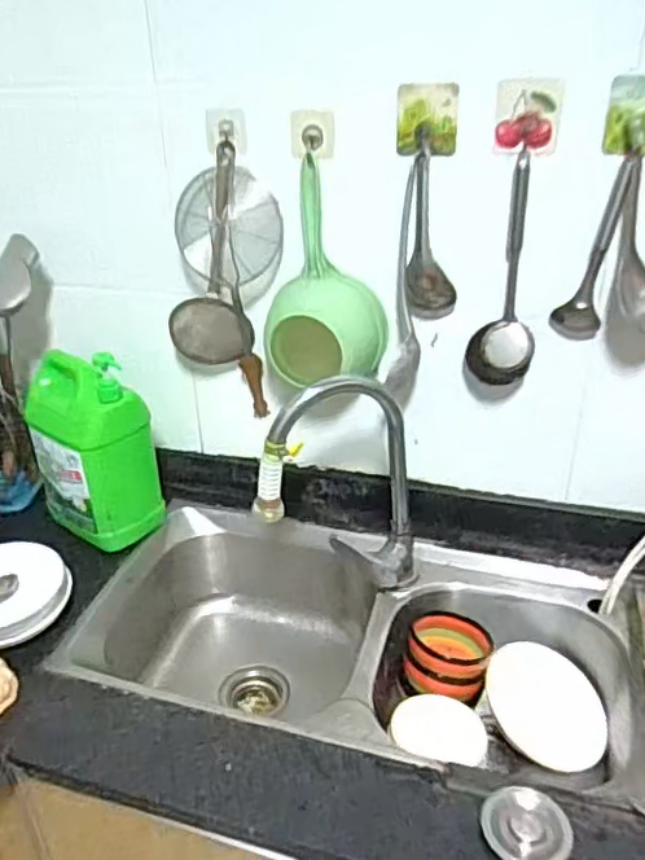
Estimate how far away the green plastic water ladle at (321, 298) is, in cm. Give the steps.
Edges: (315, 155), (268, 363)
True size ≈ 29.1 cm
Size in the image = √((315 − 268)² + (363 − 155)²) = 213 px
Focal length ≈ 740 px
Distance from the camera = focal length × true size / size in the image = 740 × 29.1 / 213 = 101.1 cm
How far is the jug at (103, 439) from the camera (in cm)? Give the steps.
Edges: (61, 350), (111, 552)
True size ≈ 32.8 cm
Size in the image = √((111 − 61)² + (552 − 350)²) = 208 px
Distance from the camera = focal length × true size / size in the image = 740 × 32.8 / 208 = 116.7 cm
